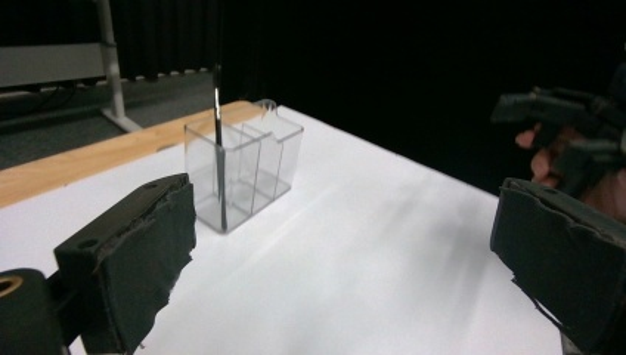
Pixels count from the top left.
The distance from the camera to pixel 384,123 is 116.8 centimetres.
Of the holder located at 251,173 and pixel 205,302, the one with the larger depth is the holder located at 251,173.
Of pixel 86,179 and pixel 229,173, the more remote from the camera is pixel 86,179.
